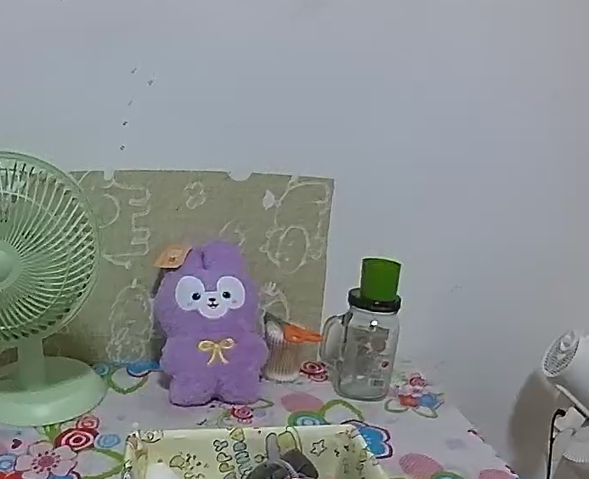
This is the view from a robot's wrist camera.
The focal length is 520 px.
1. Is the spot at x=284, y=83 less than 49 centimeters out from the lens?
no
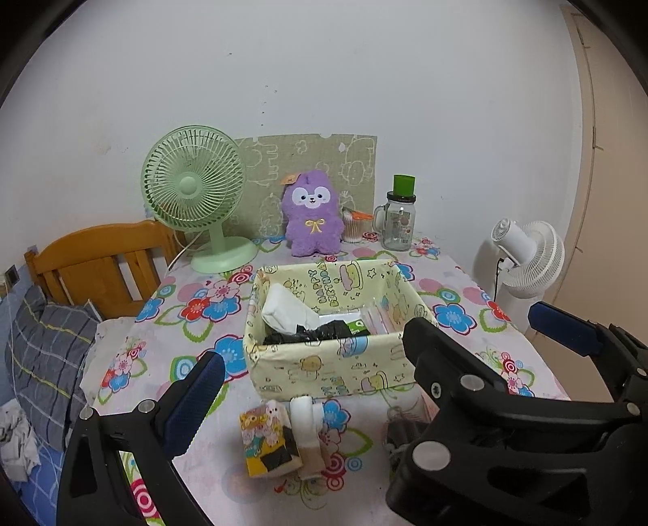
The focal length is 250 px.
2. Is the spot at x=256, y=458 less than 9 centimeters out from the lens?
no
